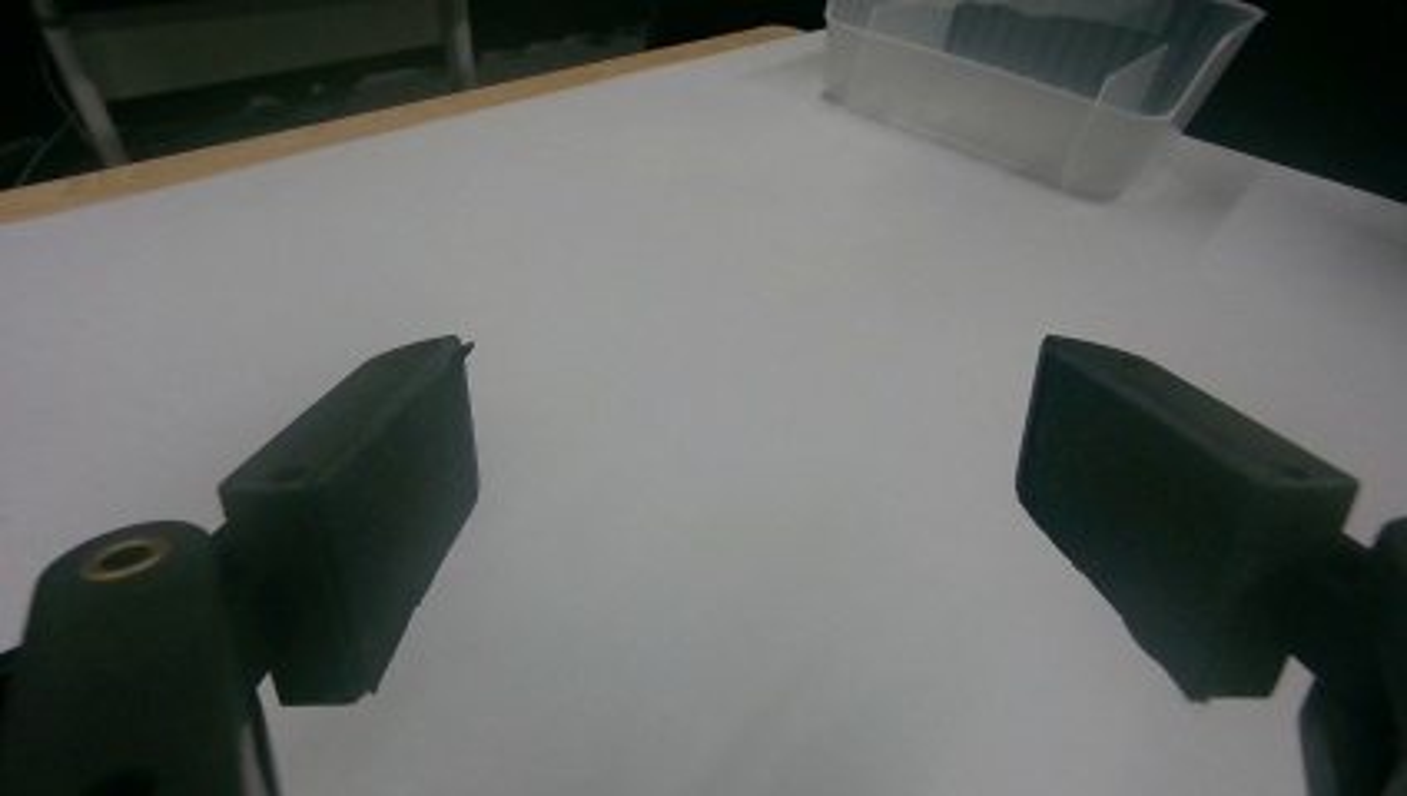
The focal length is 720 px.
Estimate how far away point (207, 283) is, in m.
0.28
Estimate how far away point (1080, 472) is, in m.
0.09
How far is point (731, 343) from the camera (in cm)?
28.7
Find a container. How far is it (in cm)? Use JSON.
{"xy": [1056, 94], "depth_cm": 40.4}
